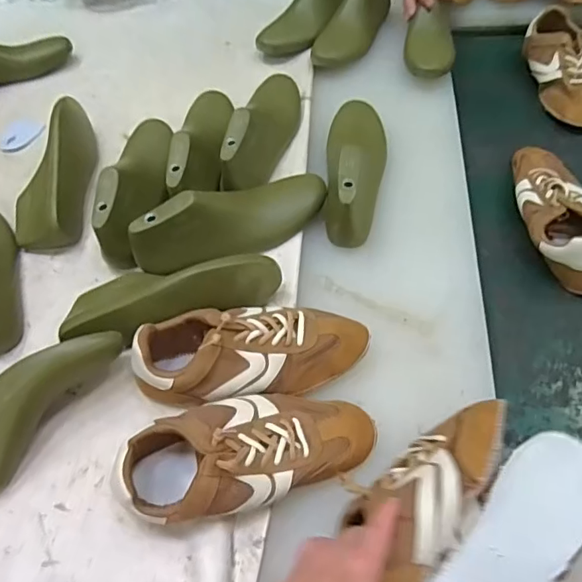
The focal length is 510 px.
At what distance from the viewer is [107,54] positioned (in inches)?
38.91

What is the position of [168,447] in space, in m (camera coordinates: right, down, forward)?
(-0.130, 0.167, 0.539)

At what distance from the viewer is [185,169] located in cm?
67.2

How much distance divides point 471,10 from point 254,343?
857 mm

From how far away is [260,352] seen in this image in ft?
1.797

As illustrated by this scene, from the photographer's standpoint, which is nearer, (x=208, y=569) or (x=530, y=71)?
(x=208, y=569)

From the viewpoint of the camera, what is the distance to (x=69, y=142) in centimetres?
74.8

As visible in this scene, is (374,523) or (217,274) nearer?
(374,523)

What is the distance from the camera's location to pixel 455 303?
2.027 ft

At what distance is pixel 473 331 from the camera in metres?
0.592

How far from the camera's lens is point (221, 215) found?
2.118 ft

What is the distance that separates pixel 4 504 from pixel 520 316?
0.629m

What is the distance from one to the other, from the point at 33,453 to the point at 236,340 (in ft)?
0.832

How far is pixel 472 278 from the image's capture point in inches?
24.99

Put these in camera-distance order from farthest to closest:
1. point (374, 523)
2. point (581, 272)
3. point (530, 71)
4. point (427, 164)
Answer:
point (530, 71), point (427, 164), point (581, 272), point (374, 523)

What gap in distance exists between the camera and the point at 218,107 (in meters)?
0.801

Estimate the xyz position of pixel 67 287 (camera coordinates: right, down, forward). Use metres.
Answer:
(-0.303, -0.005, 0.684)

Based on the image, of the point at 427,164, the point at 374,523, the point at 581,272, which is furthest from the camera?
the point at 427,164

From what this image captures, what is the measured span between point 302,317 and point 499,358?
25.8cm

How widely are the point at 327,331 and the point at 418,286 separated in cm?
15.9

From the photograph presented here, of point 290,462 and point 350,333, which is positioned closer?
point 290,462

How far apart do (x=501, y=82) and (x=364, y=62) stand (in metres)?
0.249

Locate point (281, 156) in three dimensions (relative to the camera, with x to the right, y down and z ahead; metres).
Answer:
(-0.015, -0.207, 0.776)
